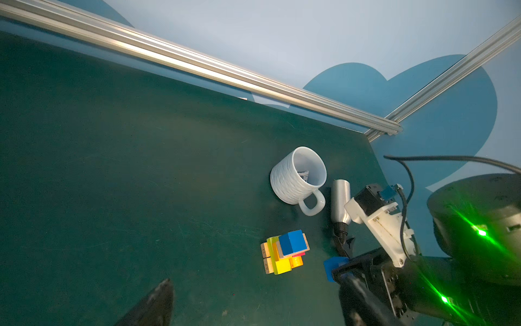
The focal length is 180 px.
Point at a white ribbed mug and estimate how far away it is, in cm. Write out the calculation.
Pixel: (292, 189)
Edges: (283, 201), (324, 165)
Size in the image = sqrt((324 - 283)^2 + (201 - 165)^2) = 55 px
Actual size ≈ 11.6 cm
Depth = focal length * actual size / size in the image = 180 * 11.6 / 55 = 38.0 cm
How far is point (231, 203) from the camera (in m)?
0.362
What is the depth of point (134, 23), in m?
0.332
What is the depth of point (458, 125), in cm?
53.4
